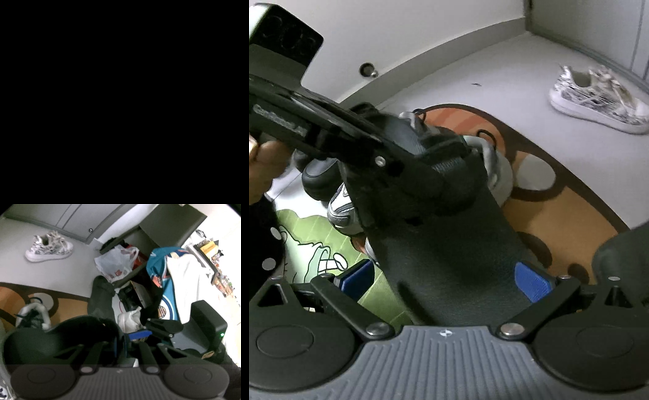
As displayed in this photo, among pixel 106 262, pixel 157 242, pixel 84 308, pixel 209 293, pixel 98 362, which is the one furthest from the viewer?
pixel 106 262

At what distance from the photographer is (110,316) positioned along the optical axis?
0.44 meters

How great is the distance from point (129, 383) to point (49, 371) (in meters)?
0.05

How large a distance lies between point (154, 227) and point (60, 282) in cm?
59.9

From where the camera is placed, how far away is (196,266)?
33.0 centimetres

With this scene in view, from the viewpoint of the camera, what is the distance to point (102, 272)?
0.64m

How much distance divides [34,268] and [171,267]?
52.3cm

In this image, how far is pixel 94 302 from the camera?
1.375 feet

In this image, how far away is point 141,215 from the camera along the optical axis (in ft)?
1.85

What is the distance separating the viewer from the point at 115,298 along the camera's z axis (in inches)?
25.04

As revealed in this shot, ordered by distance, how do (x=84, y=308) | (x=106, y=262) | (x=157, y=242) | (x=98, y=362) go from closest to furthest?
(x=98, y=362)
(x=84, y=308)
(x=157, y=242)
(x=106, y=262)

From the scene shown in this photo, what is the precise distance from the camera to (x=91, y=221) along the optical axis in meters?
0.54

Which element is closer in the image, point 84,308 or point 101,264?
point 84,308

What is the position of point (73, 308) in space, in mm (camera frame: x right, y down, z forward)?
(-170, -6, 388)

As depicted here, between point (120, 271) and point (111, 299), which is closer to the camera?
point (111, 299)

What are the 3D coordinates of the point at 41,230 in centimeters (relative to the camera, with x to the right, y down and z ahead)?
(-45.8, -47.1, 40.3)

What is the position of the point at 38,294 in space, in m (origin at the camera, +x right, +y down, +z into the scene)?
(-0.271, -0.054, 0.297)

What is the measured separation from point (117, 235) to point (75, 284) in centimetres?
53.9

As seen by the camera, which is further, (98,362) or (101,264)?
(101,264)

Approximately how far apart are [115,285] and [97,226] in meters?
0.44

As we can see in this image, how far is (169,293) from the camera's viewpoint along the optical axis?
14.26 inches

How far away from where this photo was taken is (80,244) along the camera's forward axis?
63.8 cm

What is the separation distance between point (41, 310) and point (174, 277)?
1.352 feet
